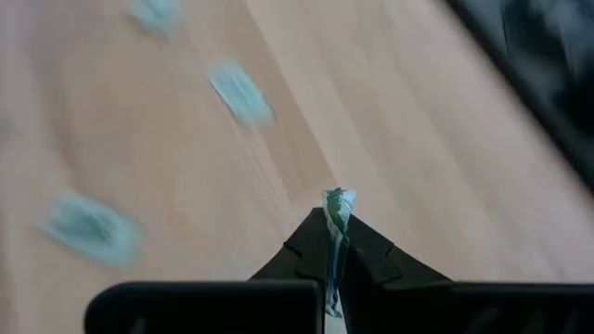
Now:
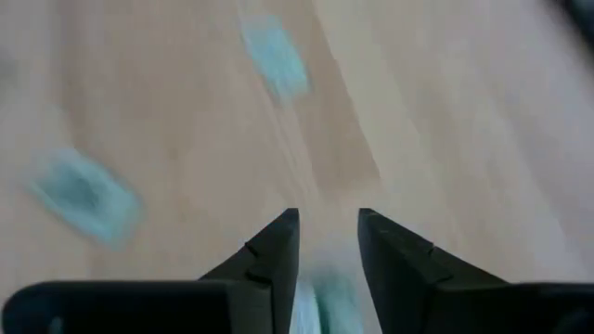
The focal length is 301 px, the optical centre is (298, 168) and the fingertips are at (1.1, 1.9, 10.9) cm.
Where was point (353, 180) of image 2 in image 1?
[315, 186]
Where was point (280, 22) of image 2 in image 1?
[238, 59]
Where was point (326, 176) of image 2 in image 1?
[293, 187]
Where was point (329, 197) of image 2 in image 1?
[297, 203]
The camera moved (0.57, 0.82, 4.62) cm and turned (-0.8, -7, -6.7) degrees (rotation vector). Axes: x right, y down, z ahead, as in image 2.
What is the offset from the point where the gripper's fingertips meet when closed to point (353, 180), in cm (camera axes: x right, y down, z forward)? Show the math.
Same point in image 1: (315, 186)
Lens distortion: small
Without the rotation = (315, 186) rotated by (0.8, 7, 6.7) degrees = (350, 186)
Parallax in y = 186 − 180 = 6 px, too small to triangulate
Depth by eye ≈ 21.3 cm
Right of the camera = (x − centre x) × depth / focal length = (353 − 298) × 21.3 / 301 = 3.9 cm
Down from the camera = (y − centre y) × depth / focal length = (180 − 168) × 21.3 / 301 = 0.8 cm
From the fingertips = (right, down, depth) − fingertips = (3.9, 0.8, 21.3) − (1.1, 1.9, 10.9) = (2.8, -1.1, 10.4) cm
Is that point where the fingertips would close? no
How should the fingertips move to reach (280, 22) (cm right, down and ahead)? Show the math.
Same point in image 1: (238, 59)
Lens distortion: small
Without the rotation = (238, 59) rotated by (0.8, 7, 6.7) degrees = (288, 52)
Parallax in y = 52 − 22 = 30 px
Pixels from centre = 52 − 168 = -116 px
Depth = (focal length × move down − pixels from centre × move ahead) / parallax = (301 × 0.82 − (-116) × 4.62) / 30 = (246.82 − (-535.92)) / 30 = 782.74 / 30 = 26.1 cm
Right of the camera = (x − centre x) × depth / focal length = (280 − 298) × 26.1 / 301 = -1.6 cm
Down from the camera = (y − centre y) × depth / focal length = (22 − 168) × 26.1 / 301 = -12.7 cm
From the fingertips = (right, down, depth) − fingertips = (-1.6, -12.7, 26.1) − (1.1, 1.9, 10.9) = (-2.7, -14.6, 15.2) cm
Is that point where the fingertips would close? no
